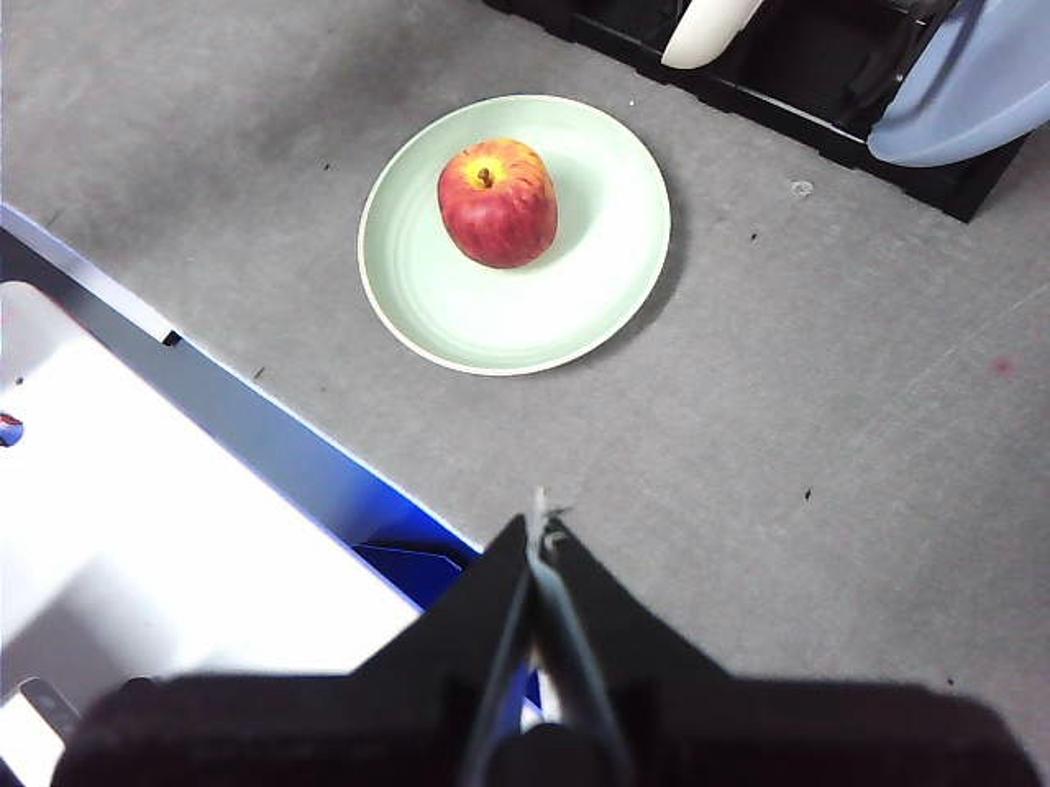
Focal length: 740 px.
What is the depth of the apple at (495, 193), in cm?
42.9
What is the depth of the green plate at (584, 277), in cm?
47.0
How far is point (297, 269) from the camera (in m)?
0.505
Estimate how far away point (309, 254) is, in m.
0.508
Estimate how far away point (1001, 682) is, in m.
0.371
